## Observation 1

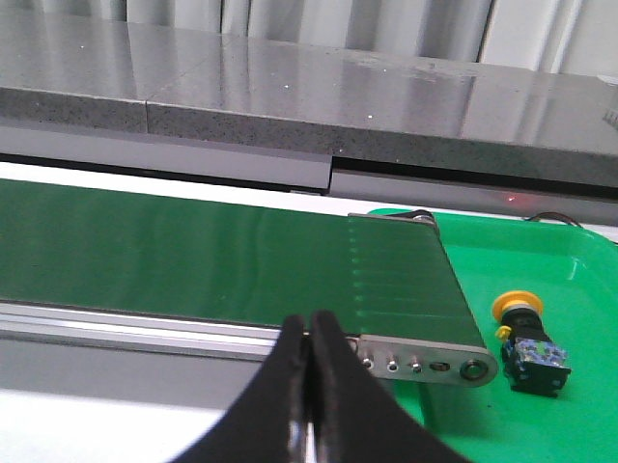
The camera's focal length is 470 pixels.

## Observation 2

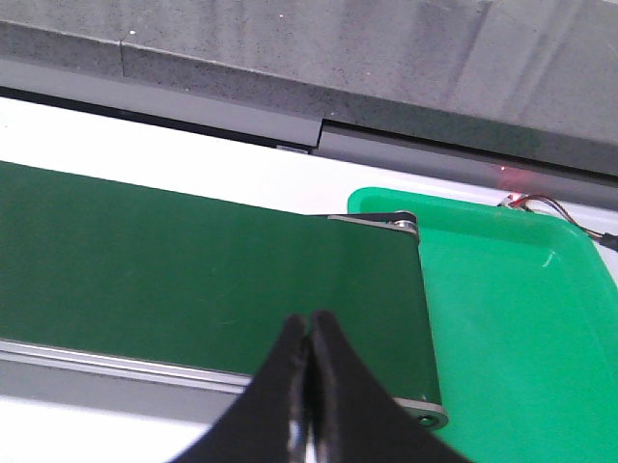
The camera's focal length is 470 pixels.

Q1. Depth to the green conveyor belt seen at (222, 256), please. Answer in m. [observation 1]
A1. It's about 0.333 m away.

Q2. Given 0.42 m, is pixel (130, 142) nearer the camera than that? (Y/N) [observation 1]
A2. N

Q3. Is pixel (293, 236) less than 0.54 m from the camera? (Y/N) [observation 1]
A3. Y

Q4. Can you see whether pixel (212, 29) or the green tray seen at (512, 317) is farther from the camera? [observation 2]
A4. It would be pixel (212, 29).

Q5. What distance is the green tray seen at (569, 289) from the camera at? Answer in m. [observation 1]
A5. The depth is 0.463 m.

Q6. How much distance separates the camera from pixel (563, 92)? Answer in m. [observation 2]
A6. Its depth is about 0.608 m.

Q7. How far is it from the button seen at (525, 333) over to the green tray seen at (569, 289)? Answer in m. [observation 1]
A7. It's about 0.145 m.

